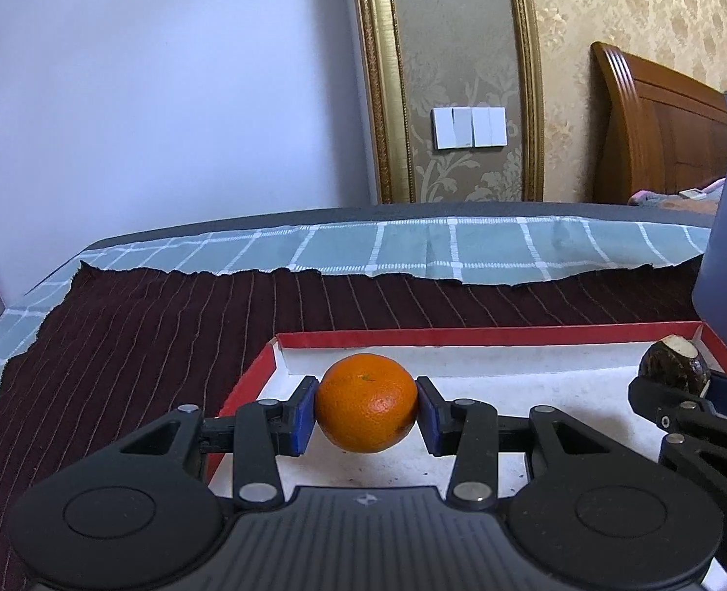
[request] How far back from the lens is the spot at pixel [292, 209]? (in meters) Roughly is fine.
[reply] The depth is 0.84m.
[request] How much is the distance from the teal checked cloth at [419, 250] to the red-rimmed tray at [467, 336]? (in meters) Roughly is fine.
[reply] It comes to 0.20m.
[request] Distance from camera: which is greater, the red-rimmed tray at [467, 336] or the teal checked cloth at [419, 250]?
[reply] That's the teal checked cloth.
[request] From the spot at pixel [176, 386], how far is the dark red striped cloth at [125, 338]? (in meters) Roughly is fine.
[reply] About 0.12m apart.
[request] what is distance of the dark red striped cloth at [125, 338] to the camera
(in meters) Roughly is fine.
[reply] 0.31m.
